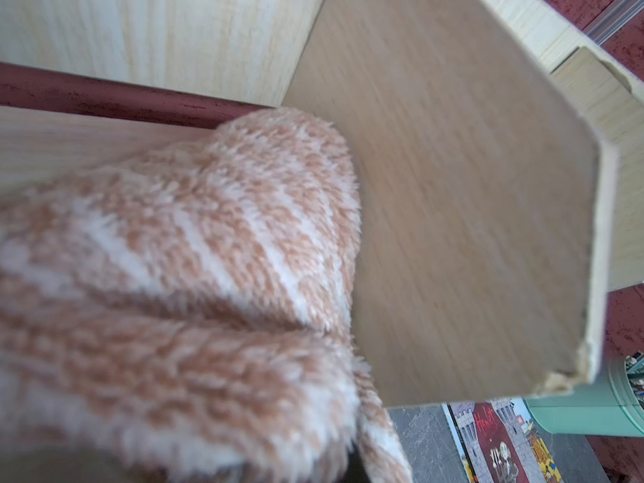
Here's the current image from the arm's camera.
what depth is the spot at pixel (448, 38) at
2.7 inches.

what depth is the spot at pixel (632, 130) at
6.6 inches.

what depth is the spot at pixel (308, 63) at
4.7 inches.

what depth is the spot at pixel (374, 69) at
3.5 inches.

